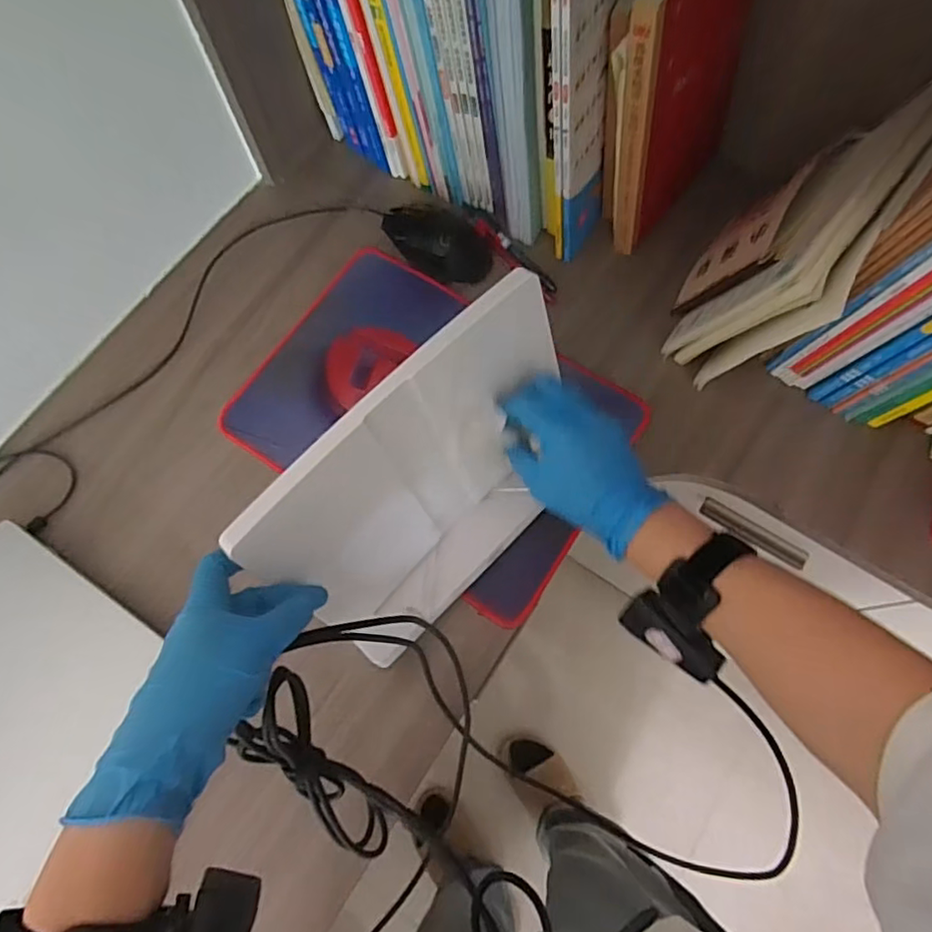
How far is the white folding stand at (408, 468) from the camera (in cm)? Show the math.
Endpoints: (238, 565), (538, 278)
Physical span ≈ 30.7 cm
Span in the image = √((538 - 238)² + (565 - 278)²) = 415 px
Focal length ≈ 610 px
Depth = focal length × physical span / span in the image = 610 × 30.7 / 415 = 45.1 cm
